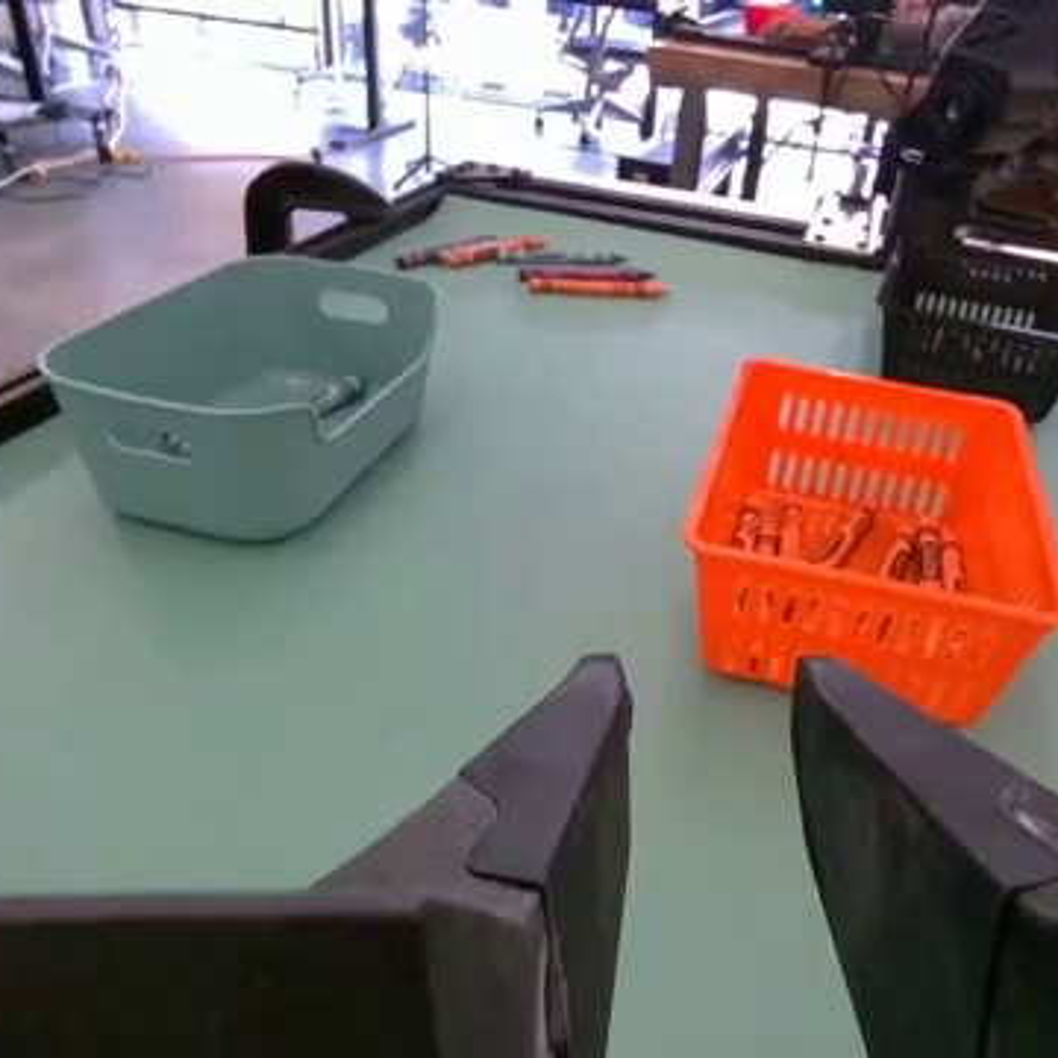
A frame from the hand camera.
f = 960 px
Ignore everything else; how wide is the teal tray? Answer in meters.
Answer:
0.170
Measure the teal tray at x=218, y=459 to the orange basket at x=839, y=445, straight line. Answer in meters.
Answer:
0.256
Which of the orange basket and the teal tray is at the greater distance from the camera?
Answer:
orange basket
